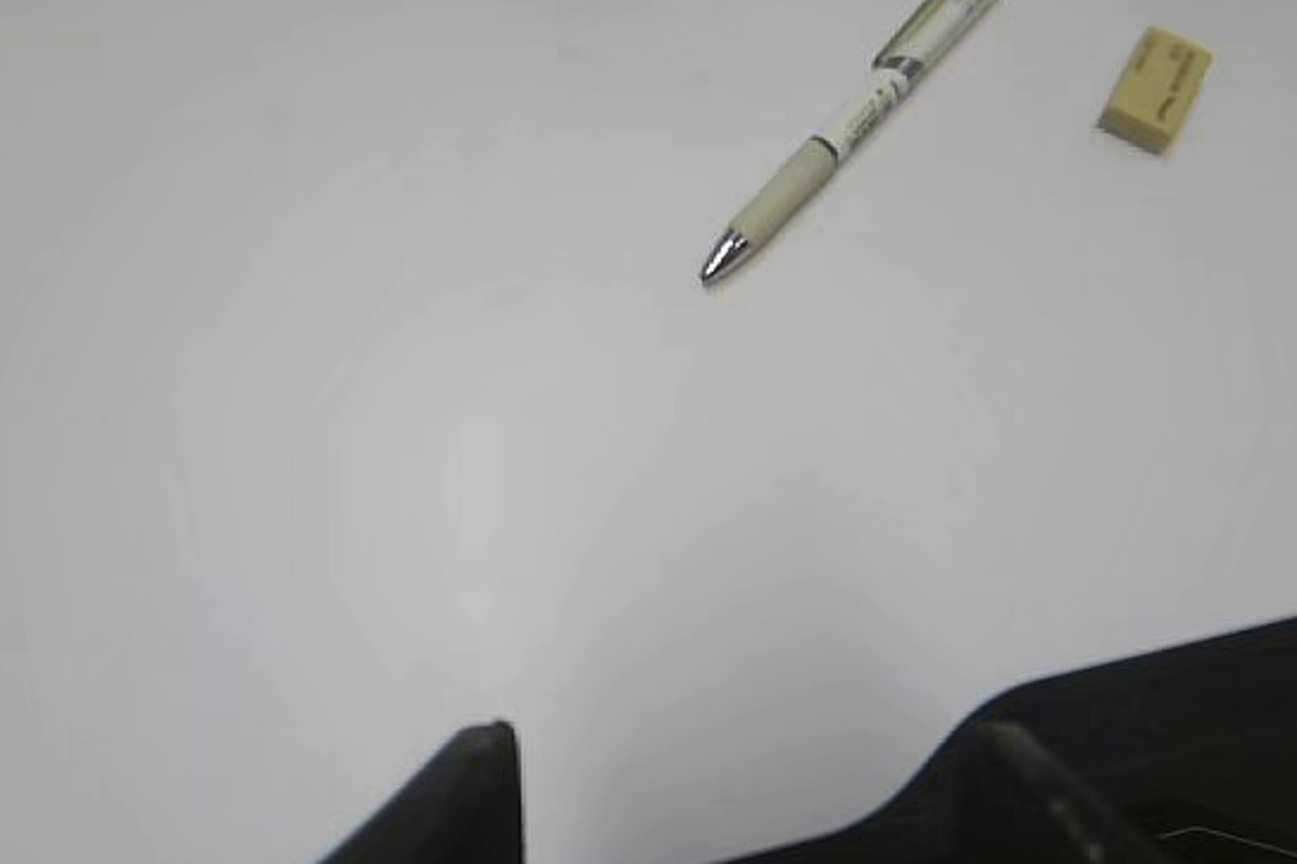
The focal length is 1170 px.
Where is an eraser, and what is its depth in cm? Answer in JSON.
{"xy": [1150, 103], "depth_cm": 34.5}
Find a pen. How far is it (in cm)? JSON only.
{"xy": [950, 13], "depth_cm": 35.5}
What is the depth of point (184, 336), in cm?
32.6
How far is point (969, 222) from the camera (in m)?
0.34
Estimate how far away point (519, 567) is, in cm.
31.2
